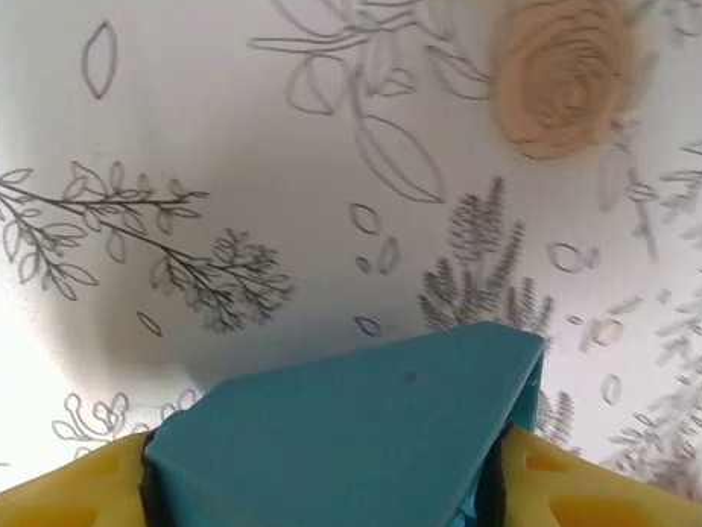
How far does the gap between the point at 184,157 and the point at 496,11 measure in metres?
0.05

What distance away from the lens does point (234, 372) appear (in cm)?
10.7

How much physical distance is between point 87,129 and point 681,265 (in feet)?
0.38

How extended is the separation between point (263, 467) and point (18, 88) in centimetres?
6.0

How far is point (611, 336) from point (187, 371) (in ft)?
0.29

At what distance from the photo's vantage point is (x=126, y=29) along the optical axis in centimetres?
7.8

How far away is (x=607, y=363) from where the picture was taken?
0.13 m

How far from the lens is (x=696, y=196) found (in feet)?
0.39

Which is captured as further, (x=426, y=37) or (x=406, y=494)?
(x=426, y=37)

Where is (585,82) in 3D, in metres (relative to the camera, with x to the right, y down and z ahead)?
(0.039, -0.030, 0.101)

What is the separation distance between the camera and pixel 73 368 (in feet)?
0.32

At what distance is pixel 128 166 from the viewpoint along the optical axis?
0.282 feet

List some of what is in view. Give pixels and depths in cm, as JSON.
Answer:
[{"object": "blue lego", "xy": [347, 457], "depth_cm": 7.4}]

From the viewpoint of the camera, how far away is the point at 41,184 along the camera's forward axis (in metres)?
0.08

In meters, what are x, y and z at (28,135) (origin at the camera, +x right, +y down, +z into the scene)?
(-0.046, -0.018, 0.080)

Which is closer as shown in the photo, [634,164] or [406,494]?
[406,494]

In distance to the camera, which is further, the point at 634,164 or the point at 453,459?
the point at 634,164

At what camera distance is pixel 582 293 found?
122 mm
